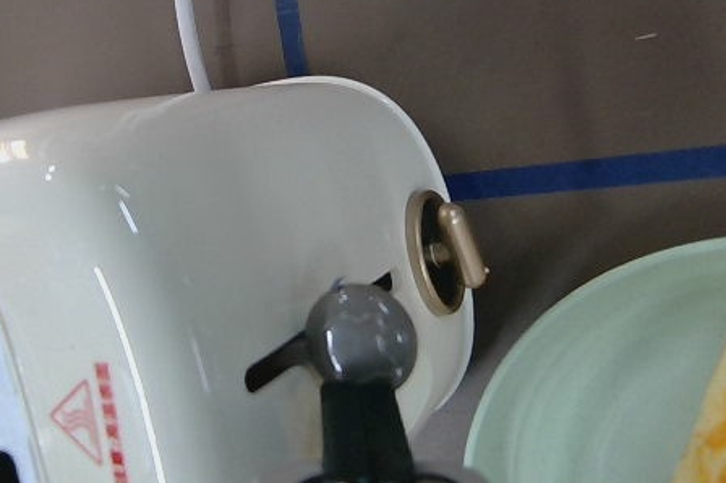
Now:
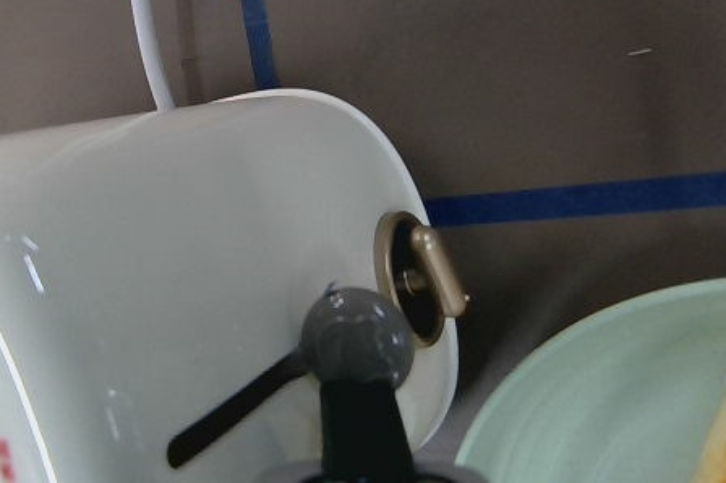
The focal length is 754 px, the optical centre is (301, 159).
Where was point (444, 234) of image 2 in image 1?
[466, 209]
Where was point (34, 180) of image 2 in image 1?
[124, 136]
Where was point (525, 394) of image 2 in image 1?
[541, 352]
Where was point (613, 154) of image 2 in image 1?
[622, 131]
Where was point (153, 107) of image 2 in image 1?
[191, 90]
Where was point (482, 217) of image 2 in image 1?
[499, 191]
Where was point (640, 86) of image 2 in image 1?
[647, 68]
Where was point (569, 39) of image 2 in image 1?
[581, 26]
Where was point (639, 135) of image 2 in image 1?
[645, 113]
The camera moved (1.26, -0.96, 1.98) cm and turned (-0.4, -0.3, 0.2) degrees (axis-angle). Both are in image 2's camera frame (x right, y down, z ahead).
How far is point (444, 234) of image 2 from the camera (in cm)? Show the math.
Match in image 1: (466, 209)
Lens distortion: small
With the camera's turn undone = (466, 209) rotated by (0.4, 0.3, -0.2) degrees = (470, 203)
Disparity in y = 203 - 234 = -31 px
Pixels from centre = 203 - 159 = 44 px
Depth = (focal length · move down - pixels from centre · move ahead) / disparity = (754 · (-0.96) - 44 · 1.98) / (-31) = (-723.84 - 87.12) / (-31) = -810.96 / (-31) = 26.2 cm
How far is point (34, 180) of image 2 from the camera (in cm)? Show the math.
Match in image 1: (124, 136)
Lens distortion: small
With the camera's turn undone = (124, 136) rotated by (0.4, 0.3, -0.2) degrees = (128, 131)
Disparity in x = 128 - 34 = 94 px
Pixels from centre = 128 - 301 = -173 px
Depth = (focal length · move right - pixels from centre · move ahead) / disparity = (754 · 1.26 - (-173) · 1.98) / 94 = (950.04 - (-342.54)) / 94 = 1292.58 / 94 = 13.8 cm
